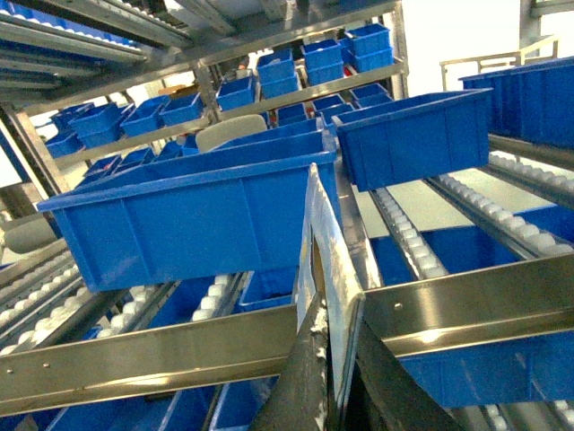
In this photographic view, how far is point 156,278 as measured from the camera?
0.61 metres

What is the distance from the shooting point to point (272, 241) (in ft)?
1.85

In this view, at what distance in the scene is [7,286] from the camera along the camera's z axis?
933mm

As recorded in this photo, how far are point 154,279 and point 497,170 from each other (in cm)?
79.1

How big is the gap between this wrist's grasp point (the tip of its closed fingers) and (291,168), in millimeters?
424

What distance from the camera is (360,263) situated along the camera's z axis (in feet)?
1.62

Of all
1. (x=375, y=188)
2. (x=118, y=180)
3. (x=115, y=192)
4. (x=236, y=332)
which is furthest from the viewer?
(x=375, y=188)

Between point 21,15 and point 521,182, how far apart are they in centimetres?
106.9

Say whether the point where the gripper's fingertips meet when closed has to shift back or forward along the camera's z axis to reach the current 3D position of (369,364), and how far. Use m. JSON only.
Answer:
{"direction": "back", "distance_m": 0.029}

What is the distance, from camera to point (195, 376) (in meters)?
0.48

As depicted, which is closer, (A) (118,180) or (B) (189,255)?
(B) (189,255)

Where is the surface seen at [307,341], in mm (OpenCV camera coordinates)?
(3, 25, 76)

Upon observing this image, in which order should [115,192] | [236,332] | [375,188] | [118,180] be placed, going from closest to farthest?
[236,332]
[115,192]
[118,180]
[375,188]

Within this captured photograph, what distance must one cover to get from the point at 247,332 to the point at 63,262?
82.6cm

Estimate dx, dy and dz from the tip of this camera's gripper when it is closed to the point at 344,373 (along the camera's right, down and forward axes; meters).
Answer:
(0.002, 0.009, -0.025)

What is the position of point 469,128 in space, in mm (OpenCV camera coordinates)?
(409, -220, 840)

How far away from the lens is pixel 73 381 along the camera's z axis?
19.74 inches

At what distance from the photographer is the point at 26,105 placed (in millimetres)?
1103

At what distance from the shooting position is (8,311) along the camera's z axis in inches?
28.26

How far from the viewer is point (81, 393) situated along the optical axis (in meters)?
0.51

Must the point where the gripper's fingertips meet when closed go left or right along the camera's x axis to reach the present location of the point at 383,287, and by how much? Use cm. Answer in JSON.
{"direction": "right", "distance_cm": 9.2}

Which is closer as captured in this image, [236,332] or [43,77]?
[236,332]

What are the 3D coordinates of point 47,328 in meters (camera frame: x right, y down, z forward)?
(-0.407, 0.174, 0.589)

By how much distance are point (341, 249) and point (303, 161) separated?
0.42 metres

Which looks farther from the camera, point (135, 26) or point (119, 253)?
point (135, 26)

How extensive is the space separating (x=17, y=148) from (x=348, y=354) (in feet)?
4.46

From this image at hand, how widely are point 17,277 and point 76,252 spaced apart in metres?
0.54
